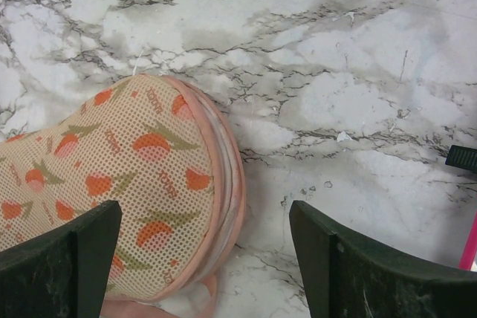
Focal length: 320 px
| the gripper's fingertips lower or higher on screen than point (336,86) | lower |
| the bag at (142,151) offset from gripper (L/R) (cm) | 5.0 to the left |
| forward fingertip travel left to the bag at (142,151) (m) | 0.085 |
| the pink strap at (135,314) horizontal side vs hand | left |
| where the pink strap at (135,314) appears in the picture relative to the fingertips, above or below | below |
